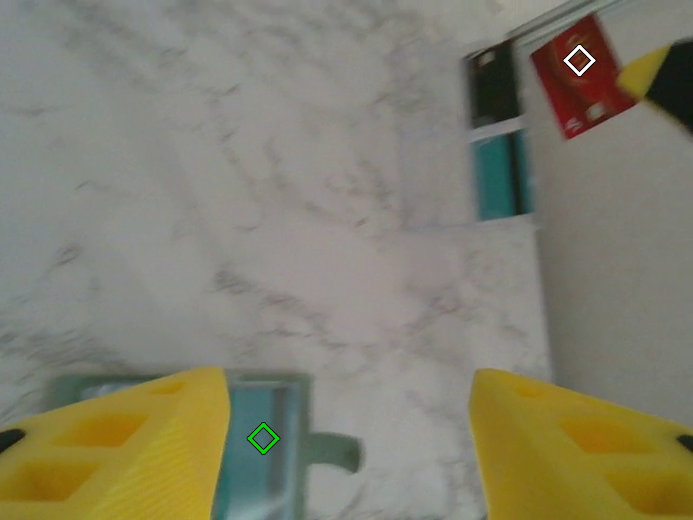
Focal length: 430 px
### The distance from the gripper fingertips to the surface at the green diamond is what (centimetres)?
19.4

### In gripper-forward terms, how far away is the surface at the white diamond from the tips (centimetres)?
29.9

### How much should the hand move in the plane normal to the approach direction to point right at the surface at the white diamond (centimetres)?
right 17.8; up 4.6

